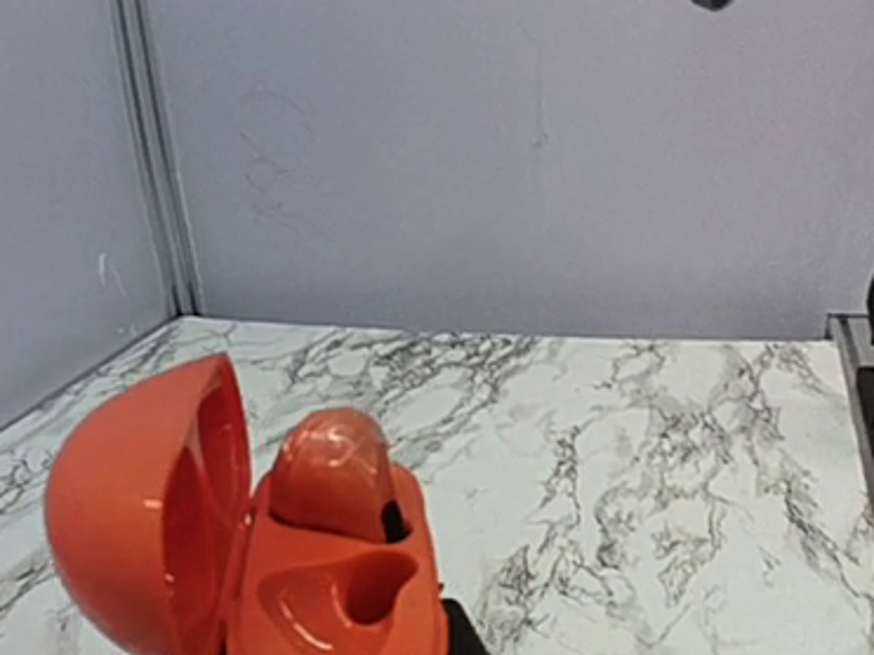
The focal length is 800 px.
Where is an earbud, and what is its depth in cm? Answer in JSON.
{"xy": [333, 477], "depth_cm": 8.2}
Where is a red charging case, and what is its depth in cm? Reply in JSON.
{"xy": [328, 623], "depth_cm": 6.9}
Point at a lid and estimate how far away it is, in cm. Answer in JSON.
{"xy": [151, 481], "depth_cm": 6.5}
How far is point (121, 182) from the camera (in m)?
0.89
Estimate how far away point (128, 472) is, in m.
0.07
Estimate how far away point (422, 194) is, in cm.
80.4
